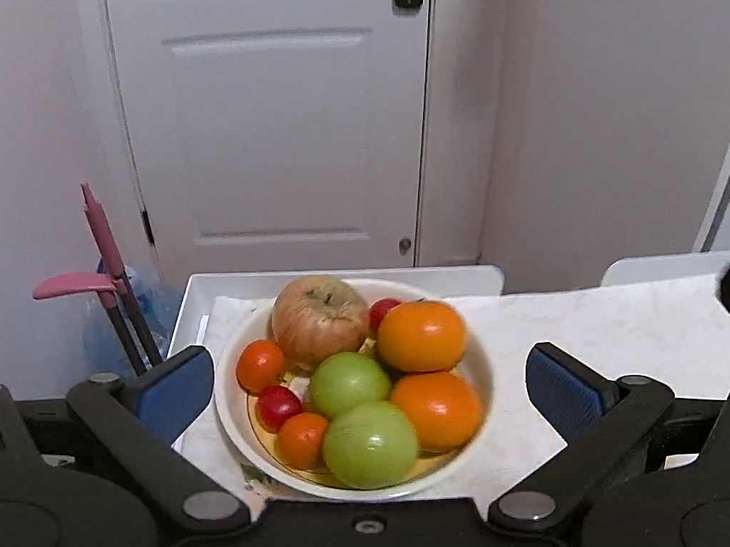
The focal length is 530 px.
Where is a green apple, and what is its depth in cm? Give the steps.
Pixel: (347, 382)
Endpoints: (310, 396), (381, 368)
Span in pixels = √((381 - 310)² + (396 - 368)²) = 76 px
Real span ≈ 5.0 cm
Depth = focal length · real span / span in pixels = 530 · 5.0 / 76 = 34.9 cm
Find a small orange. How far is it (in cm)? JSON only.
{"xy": [442, 408], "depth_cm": 31.6}
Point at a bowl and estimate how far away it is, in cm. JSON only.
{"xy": [252, 440], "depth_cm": 33.0}
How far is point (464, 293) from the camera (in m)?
0.47
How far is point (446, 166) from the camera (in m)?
1.39
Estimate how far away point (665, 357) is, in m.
0.41
